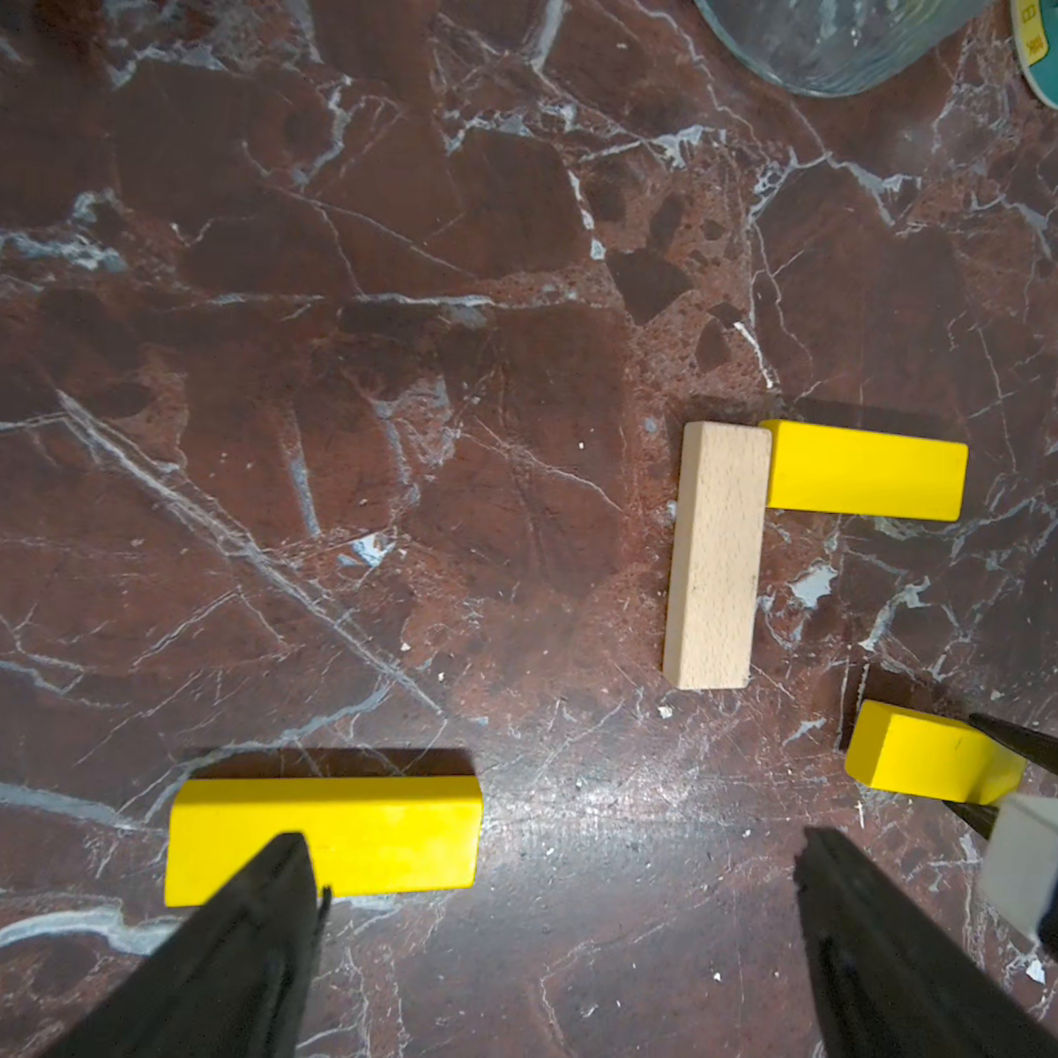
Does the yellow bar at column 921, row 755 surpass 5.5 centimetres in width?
no
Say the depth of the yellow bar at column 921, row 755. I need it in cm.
23.7 centimetres
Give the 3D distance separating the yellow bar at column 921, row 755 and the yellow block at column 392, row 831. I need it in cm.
20.4 centimetres
